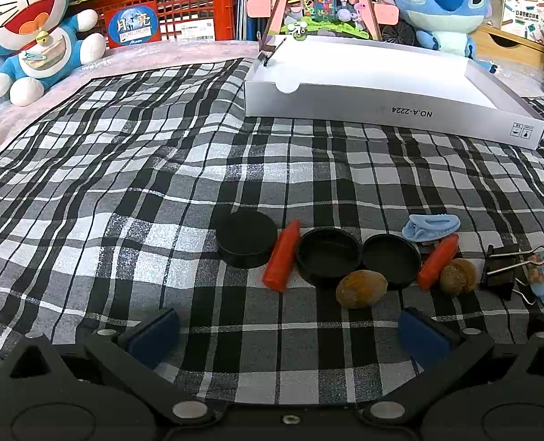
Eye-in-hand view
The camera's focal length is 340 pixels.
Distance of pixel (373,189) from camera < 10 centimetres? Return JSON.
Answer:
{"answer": false}
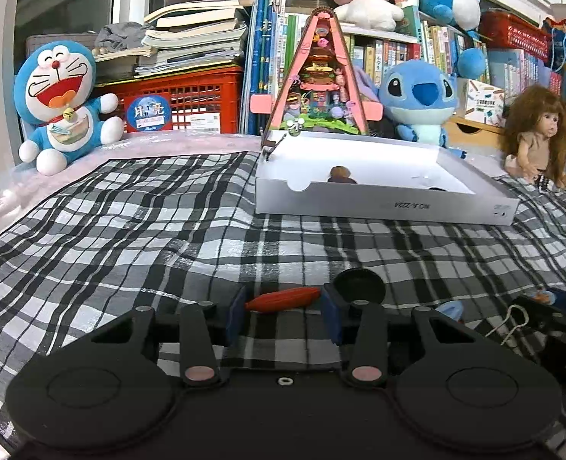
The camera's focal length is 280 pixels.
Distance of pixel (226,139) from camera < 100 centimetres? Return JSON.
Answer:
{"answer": true}
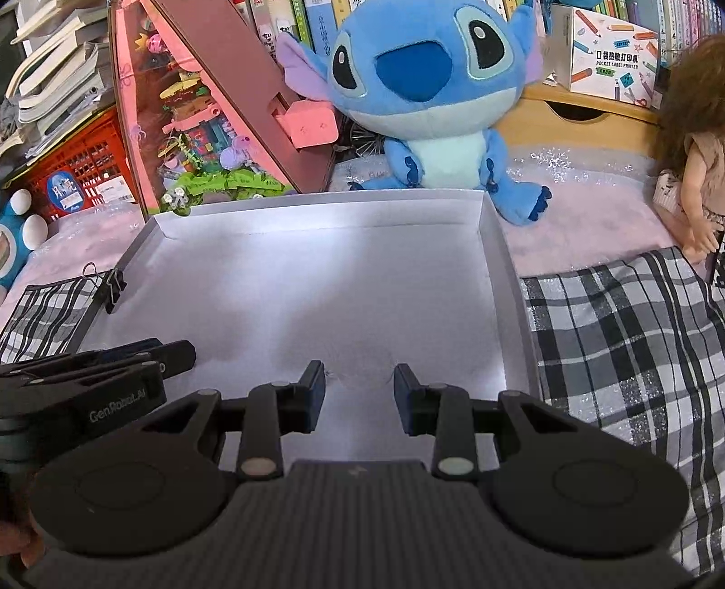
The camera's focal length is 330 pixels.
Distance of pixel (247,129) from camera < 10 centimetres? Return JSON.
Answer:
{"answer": false}
